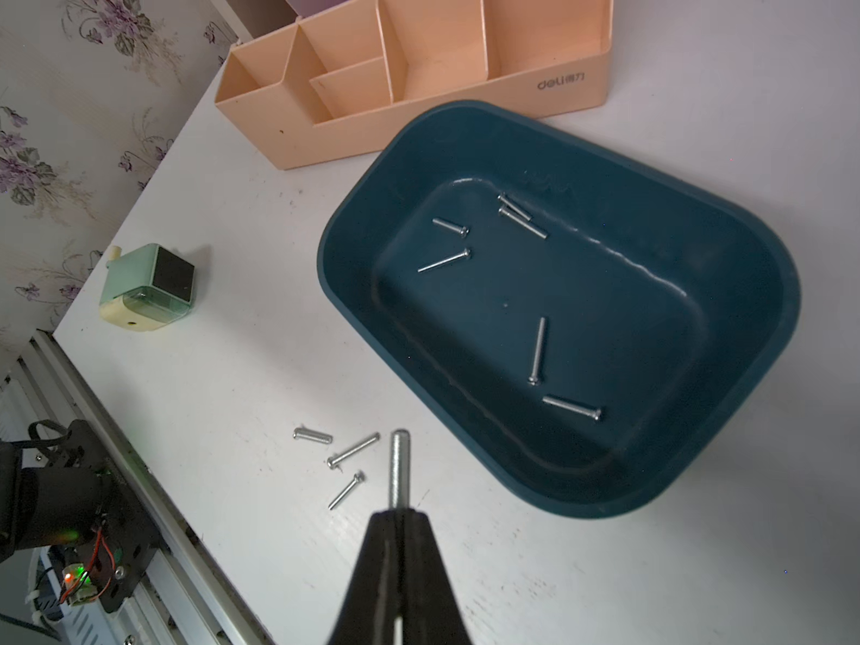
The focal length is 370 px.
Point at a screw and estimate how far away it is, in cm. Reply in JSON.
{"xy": [399, 469], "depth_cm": 10.1}
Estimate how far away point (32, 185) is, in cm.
48.9
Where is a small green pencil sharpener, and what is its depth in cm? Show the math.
Position in the image: (149, 288)
Edge pixels: (143, 330), (151, 243)
Size in pixels = √((151 − 143)² + (330 − 243)²) = 87 px
Real size ≈ 9.1 cm
Distance = focal length × real size ÷ size in pixels = 370 × 9.1 ÷ 87 = 38.7 cm
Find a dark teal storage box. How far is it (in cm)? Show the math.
Position in the image: (713, 283)
Edge pixels: (388, 146), (721, 428)
Size in pixels = √((721 − 388)² + (428 − 146)²) = 436 px
Real size ≈ 24.9 cm
Distance = focal length × real size ÷ size in pixels = 370 × 24.9 ÷ 436 = 21.1 cm
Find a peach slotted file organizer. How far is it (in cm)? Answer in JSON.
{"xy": [430, 85], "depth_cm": 32.4}
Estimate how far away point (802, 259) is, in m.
0.207
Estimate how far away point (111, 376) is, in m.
0.428
